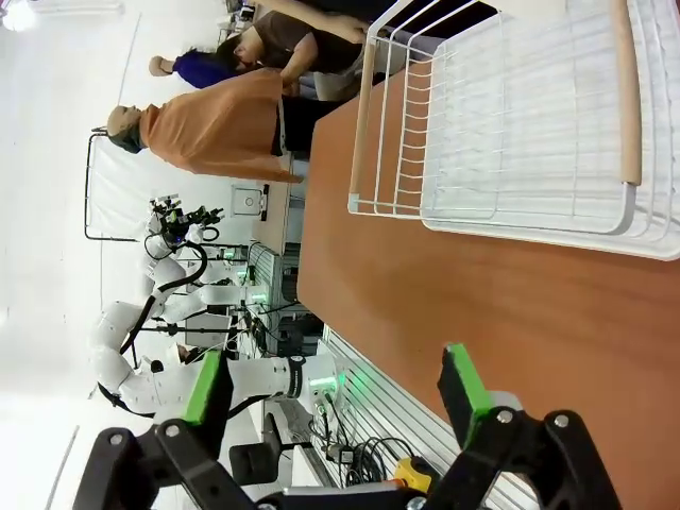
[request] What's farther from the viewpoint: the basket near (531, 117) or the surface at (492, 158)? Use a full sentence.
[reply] Given the basket near (531, 117) and the surface at (492, 158), the farther one from the lens is the surface at (492, 158).
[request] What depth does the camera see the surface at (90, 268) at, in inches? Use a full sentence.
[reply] The camera is separated from the surface at (90, 268) by 161.9 inches.
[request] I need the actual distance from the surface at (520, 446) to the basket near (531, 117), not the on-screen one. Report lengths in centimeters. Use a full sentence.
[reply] The surface at (520, 446) and the basket near (531, 117) are 43.7 centimeters apart.
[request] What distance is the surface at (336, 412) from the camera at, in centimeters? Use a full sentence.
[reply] From the viewpoint of this photo, the surface at (336, 412) is 109.7 centimeters away.
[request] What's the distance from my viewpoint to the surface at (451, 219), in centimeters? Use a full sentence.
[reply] The camera is separated from the surface at (451, 219) by 56.1 centimeters.
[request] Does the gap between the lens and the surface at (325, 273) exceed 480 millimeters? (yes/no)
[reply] Yes
